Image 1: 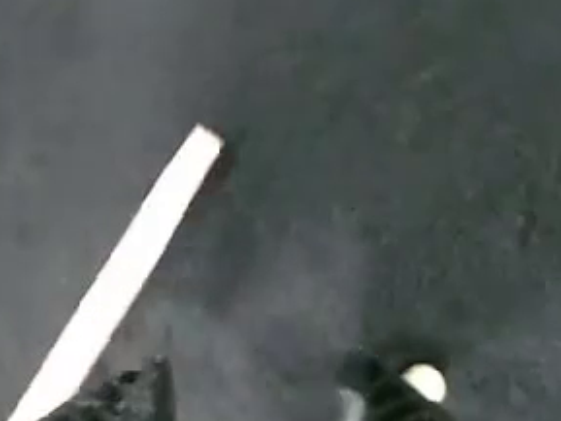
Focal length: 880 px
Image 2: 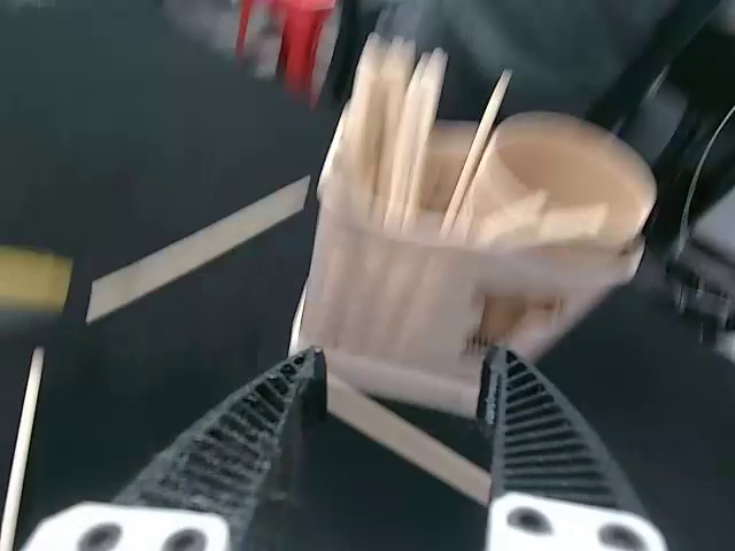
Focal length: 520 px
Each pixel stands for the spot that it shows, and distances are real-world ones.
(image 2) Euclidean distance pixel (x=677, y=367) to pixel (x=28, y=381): 43 cm
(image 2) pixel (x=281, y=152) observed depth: 43 cm
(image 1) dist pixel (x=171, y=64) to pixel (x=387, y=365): 5 cm
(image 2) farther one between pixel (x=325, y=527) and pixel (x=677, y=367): pixel (x=677, y=367)
